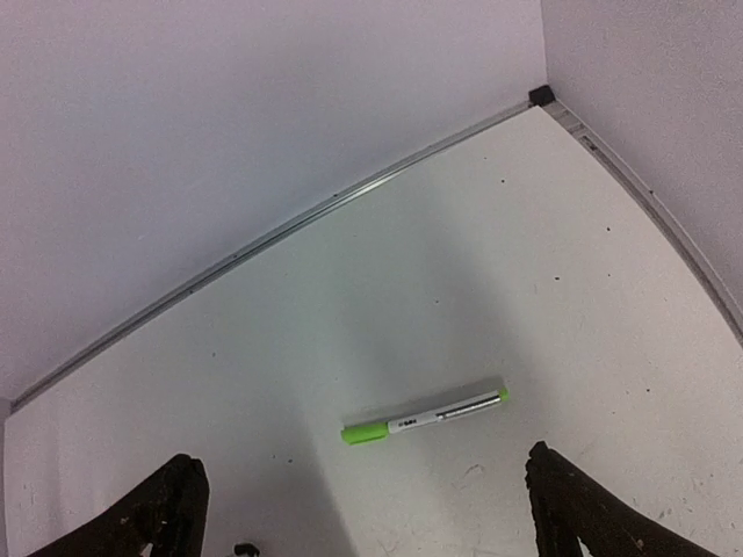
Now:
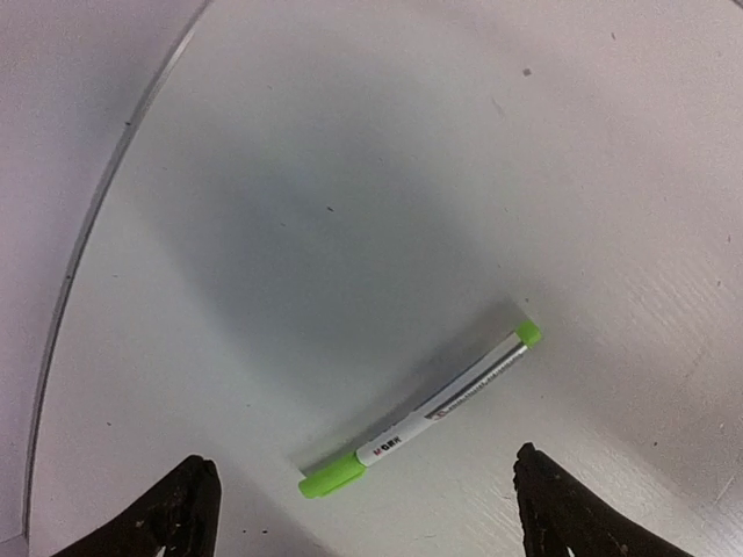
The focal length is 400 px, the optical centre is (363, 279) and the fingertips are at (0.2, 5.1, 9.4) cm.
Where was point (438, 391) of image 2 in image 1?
[446, 404]
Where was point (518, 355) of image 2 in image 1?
[494, 402]
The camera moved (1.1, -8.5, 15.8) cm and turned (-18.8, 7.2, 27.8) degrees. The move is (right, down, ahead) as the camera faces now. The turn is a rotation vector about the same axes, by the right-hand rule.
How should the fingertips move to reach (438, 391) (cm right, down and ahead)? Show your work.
In image 1: (446, 404)
Lens distortion: small
Without the rotation = (446, 404) rotated by (18.8, -7.2, -27.8) degrees = (410, 234)
Parallax in y = 234 - 391 = -157 px
Pixels from centre = 234 - 279 = -45 px
Depth = (focal length * move down - pixels from centre * move ahead) / parallax = (400 * (-8.5) - (-45) * 15.8) / (-157) = (-3400 - (-711)) / (-157) = -2689 / (-157) = 17.1 cm
Right of the camera ~ 3.3 cm
Down from the camera ~ 5.0 cm
Offset = (right, down, depth) - fingertips = (3.3, 5.0, 17.1) - (0.2, 5.1, 9.4) = (3.1, -0.1, 7.7) cm
Between the fingers? no
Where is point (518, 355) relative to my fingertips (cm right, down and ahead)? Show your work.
In image 1: (494, 402)
Lens distortion: small
Without the rotation = (494, 402) rotated by (18.8, -7.2, -27.8) degrees = (449, 211)
Parallax in y = 211 - 355 = -144 px
Pixels from centre = 211 - 279 = -68 px
Depth = (focal length * move down - pixels from centre * move ahead) / parallax = (400 * (-8.5) - (-68) * 15.8) / (-144) = (-3400 - (-1074.4)) / (-144) = -2325.6 / (-144) = 16.1 cm
Right of the camera ~ 6.7 cm
Down from the camera ~ 3.3 cm
Offset = (right, down, depth) - fingertips = (6.7, 3.3, 16.1) - (0.2, 5.1, 9.4) = (6.5, -1.8, 6.7) cm
Between the fingers? no
